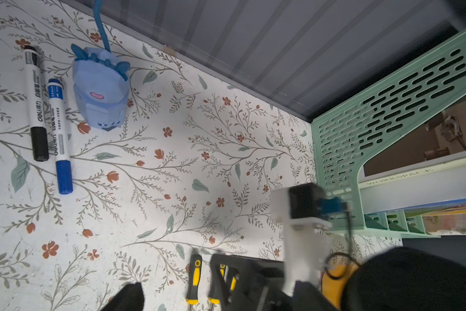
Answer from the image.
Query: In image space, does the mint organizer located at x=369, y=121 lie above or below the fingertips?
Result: Above.
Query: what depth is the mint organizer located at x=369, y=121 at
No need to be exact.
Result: Approximately 39cm.
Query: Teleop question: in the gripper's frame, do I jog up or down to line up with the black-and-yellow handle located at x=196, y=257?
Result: Down.
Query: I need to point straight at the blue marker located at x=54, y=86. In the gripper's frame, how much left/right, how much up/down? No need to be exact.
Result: Left: 20cm, then up: 7cm.
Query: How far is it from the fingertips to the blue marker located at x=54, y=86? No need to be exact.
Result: Approximately 31cm.
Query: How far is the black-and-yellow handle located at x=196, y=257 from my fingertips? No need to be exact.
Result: Approximately 21cm.
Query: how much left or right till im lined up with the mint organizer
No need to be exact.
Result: Right: 30cm.
